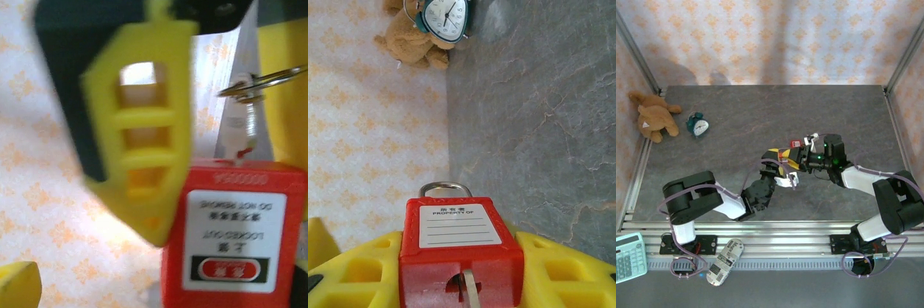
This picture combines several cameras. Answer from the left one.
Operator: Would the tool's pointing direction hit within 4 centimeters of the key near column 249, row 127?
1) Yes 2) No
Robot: 2
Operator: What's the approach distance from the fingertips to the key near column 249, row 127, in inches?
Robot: 0.6 inches.
